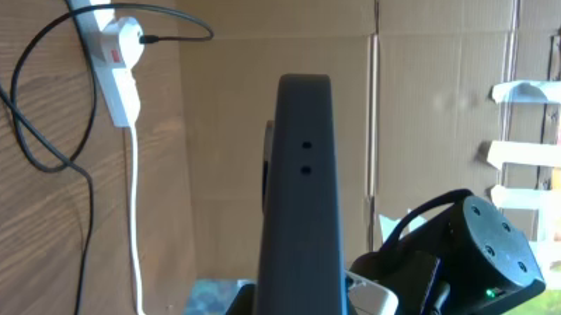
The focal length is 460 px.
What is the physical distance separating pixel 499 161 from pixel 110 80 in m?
0.90

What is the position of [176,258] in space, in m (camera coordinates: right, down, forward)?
(-0.216, 0.208, 0.943)

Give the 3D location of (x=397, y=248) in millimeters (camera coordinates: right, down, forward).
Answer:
(70, 54, 274)

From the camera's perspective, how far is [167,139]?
905 millimetres

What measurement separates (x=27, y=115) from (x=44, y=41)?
86 mm

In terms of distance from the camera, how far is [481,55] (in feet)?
3.37

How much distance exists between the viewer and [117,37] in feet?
1.77

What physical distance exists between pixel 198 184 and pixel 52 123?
2.069ft

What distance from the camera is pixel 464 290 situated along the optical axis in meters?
0.25

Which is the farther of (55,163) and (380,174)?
(380,174)

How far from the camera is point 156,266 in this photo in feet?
2.67

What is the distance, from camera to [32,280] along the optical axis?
0.43m

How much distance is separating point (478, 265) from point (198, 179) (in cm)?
90.4

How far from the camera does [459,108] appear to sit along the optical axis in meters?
1.06

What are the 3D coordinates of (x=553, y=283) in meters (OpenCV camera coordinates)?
(0.699, 0.323, 1.181)

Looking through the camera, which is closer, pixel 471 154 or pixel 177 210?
pixel 177 210

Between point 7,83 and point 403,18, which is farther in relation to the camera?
point 403,18

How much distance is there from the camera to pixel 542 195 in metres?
1.11

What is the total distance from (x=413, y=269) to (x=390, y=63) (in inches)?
33.43

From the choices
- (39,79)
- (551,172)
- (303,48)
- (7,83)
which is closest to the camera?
(7,83)

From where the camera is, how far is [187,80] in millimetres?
1044

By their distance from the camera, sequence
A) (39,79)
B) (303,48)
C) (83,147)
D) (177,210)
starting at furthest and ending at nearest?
(303,48) > (177,210) > (83,147) > (39,79)

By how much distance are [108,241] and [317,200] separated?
58.8 cm
